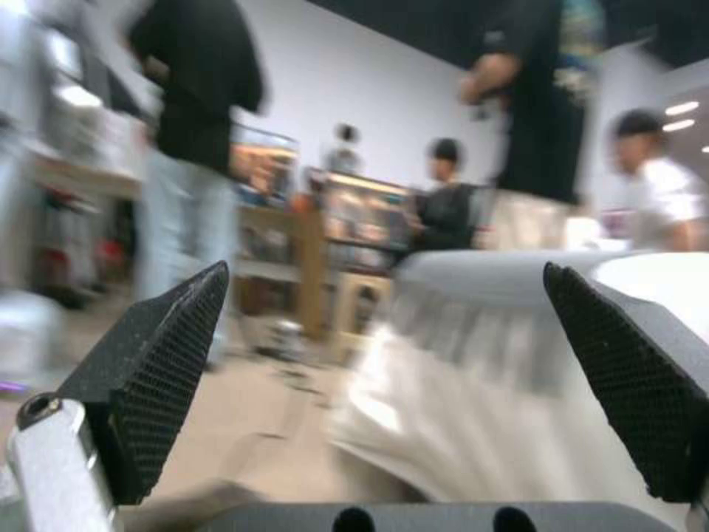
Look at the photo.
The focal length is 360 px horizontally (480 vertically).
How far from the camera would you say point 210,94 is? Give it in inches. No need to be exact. 58 in
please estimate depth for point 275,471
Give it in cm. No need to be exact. 103 cm
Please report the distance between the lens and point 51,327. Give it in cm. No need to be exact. 137 cm
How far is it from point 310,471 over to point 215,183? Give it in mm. 1022 mm
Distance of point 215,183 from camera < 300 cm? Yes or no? Yes
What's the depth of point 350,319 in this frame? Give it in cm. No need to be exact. 196 cm
